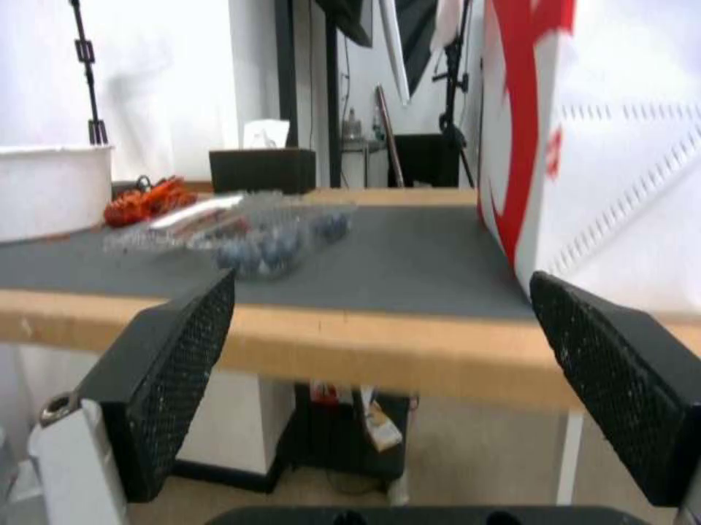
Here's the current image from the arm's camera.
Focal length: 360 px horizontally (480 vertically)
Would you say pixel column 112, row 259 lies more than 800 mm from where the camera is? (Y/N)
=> N
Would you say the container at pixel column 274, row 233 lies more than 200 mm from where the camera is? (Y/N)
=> Y
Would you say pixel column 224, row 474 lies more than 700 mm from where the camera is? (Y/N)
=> Y
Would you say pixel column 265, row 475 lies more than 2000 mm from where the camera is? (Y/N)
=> N
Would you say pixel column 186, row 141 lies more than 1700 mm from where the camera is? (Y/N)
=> N
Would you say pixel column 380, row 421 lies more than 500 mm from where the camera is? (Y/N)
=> Y
